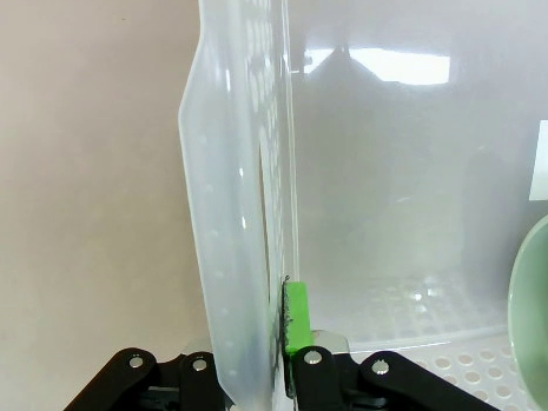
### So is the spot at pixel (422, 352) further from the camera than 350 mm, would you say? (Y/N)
N

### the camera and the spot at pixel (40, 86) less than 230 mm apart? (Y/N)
Y

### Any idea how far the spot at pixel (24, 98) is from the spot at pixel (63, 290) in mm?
around 104 mm

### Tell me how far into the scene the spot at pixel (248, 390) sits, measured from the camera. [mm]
around 98 mm

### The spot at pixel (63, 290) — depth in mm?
around 210 mm

